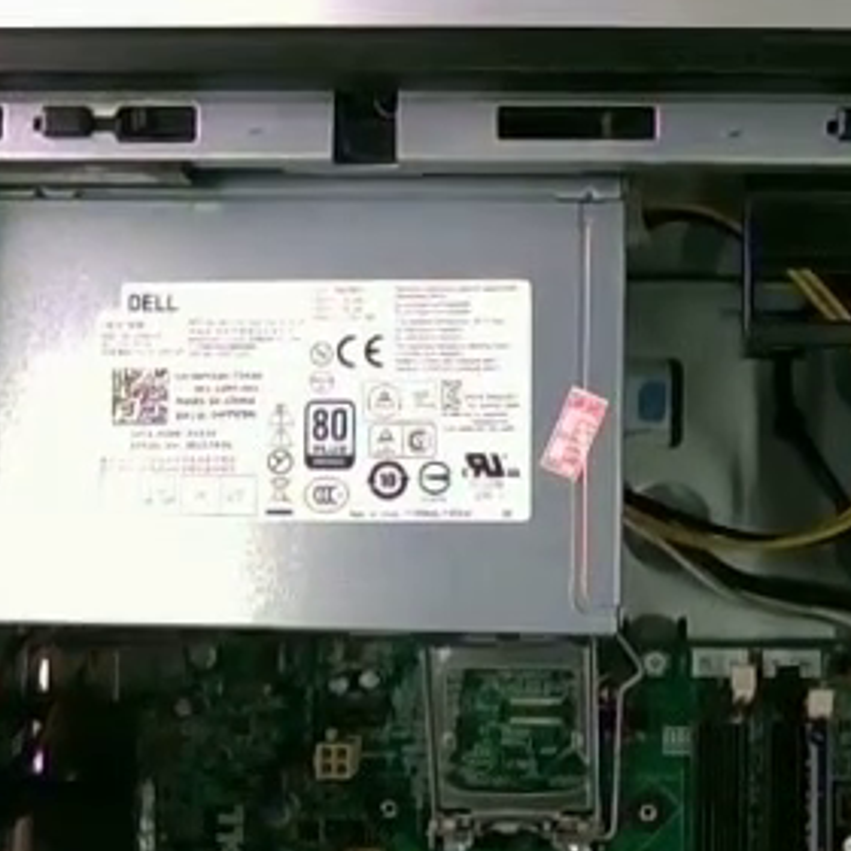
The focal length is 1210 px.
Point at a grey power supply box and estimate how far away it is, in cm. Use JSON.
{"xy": [296, 405], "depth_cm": 21.1}
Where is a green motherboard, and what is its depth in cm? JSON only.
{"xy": [347, 794], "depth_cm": 34.8}
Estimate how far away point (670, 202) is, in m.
0.223
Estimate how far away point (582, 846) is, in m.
0.345
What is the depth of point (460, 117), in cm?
20.4
